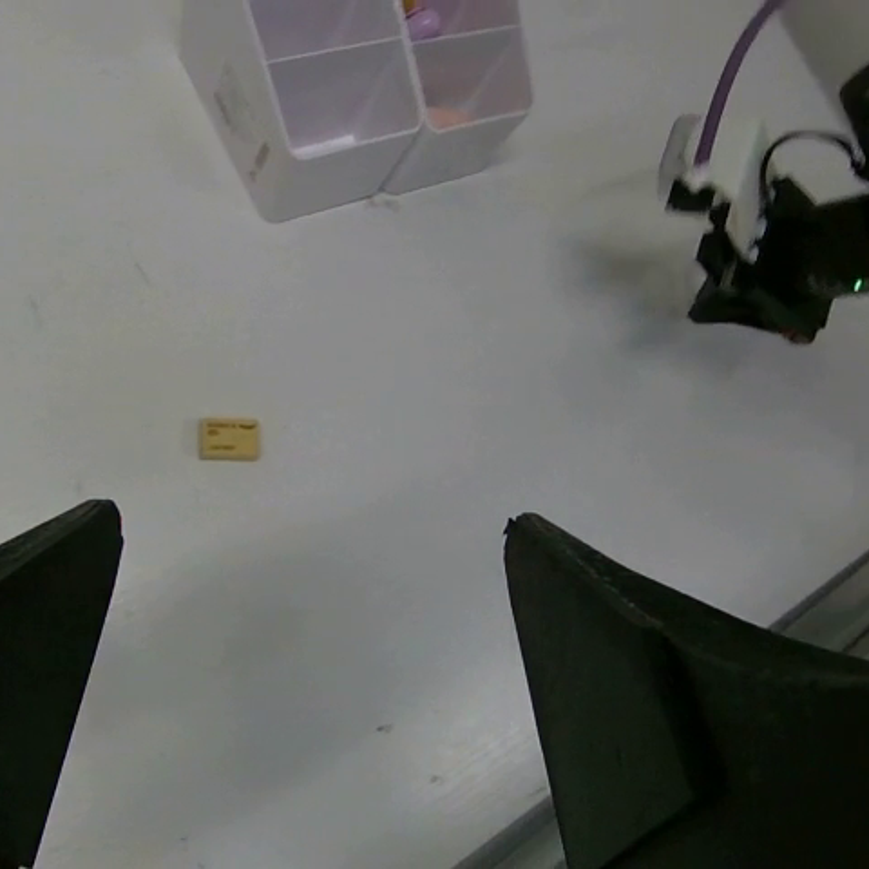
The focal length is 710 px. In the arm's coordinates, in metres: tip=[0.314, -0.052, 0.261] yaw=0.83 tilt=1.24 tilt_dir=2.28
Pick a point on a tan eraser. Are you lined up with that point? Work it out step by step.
Tan eraser: pixel (229, 437)
Spot straight below the gripper: (168, 618)
Gap right in the image ≈ 0.024 m
Gap up in the image ≈ 0.098 m
Image right, in the arm's axes = (cos(yaw), sin(yaw)) = (cos(0.83), sin(0.83)) = (0.675, 0.738)
Image up, in the arm's axes = (-sin(yaw), cos(yaw)) = (-0.738, 0.675)
Move = gap right × image right + gap up × image up = 0.024 × (0.675, 0.738) + 0.098 × (-0.738, 0.675) = (-0.056, 0.084) m
Goal = tip + move = (0.314, -0.052) + (-0.056, 0.084) = (0.258, 0.032) m
Length of the move = √((-0.056)² + 0.084²) = 0.101 m
Lined up (within 0.02 m)? 0.101 ≥ 0.02, so no
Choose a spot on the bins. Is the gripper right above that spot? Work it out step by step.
Bins: pixel (319, 167)
Spot straight below the gripper: (168, 618)
Gap right in the image ≈ 0.057 m
Gap up in the image ≈ 0.252 m
Image right, in the arm's axes = (cos(yaw), sin(yaw)) = (cos(0.83), sin(0.83)) = (0.675, 0.738)
Image up, in the arm's axes = (-sin(yaw), cos(yaw)) = (-0.738, 0.675)
Move = gap right × image right + gap up × image up = 0.057 × (0.675, 0.738) + 0.252 × (-0.738, 0.675) = (-0.148, 0.212) m
Goal = tip + move = (0.314, -0.052) + (-0.148, 0.212) = (0.166, 0.160) m
Length of the move = √((-0.148)² + 0.212²) = 0.259 m
Lined up (within 0.02 m)? 0.259 ≥ 0.02, so no
